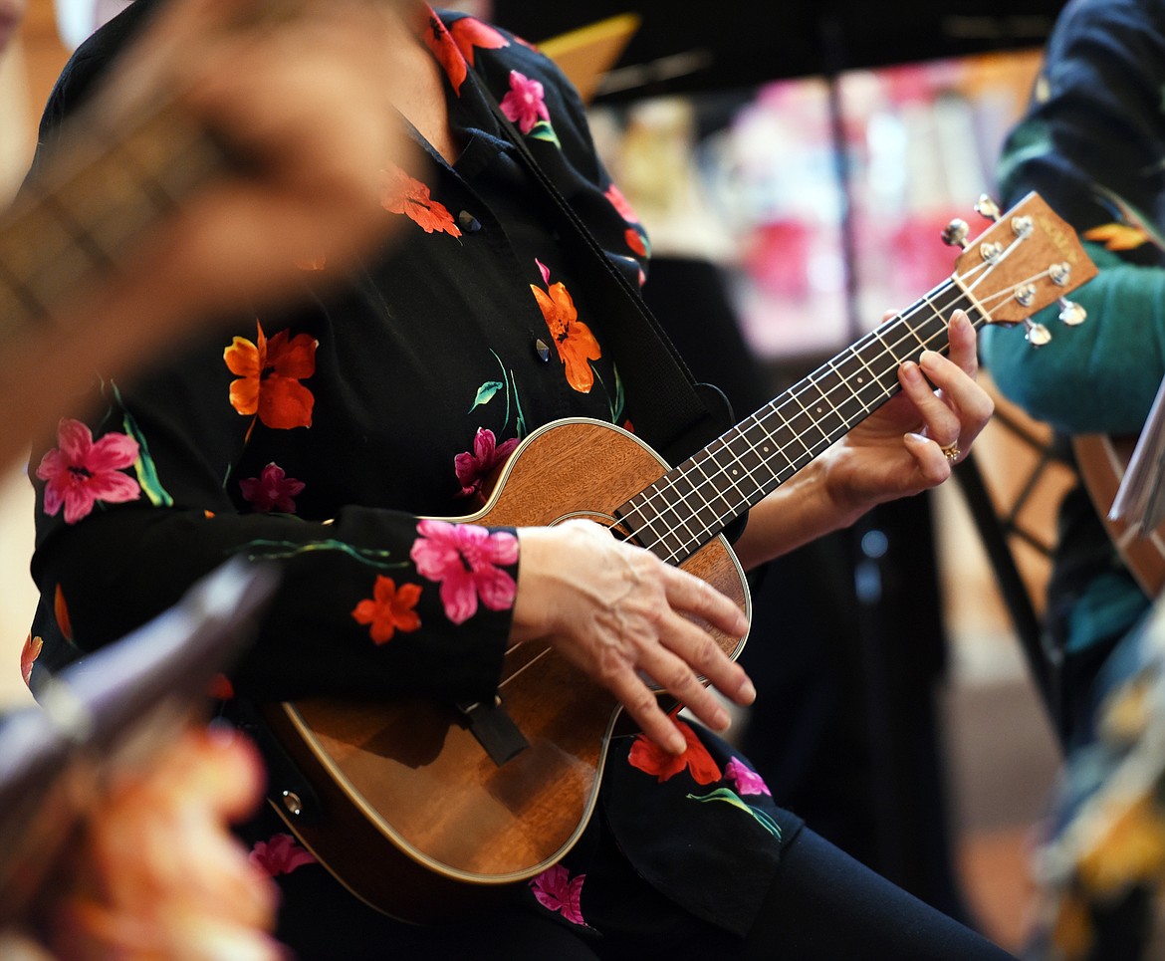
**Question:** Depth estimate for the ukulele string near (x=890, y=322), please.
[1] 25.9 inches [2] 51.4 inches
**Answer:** 2

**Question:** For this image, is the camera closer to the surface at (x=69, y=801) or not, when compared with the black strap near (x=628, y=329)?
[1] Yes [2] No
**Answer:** 1

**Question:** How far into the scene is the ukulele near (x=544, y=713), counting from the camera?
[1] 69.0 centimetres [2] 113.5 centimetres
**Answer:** 2

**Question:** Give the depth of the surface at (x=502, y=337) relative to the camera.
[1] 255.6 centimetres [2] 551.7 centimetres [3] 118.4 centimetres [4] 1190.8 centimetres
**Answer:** 3

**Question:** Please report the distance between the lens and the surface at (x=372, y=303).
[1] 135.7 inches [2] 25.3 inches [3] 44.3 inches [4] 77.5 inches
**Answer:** 3

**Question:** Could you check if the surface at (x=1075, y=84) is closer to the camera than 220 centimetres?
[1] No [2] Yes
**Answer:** 2

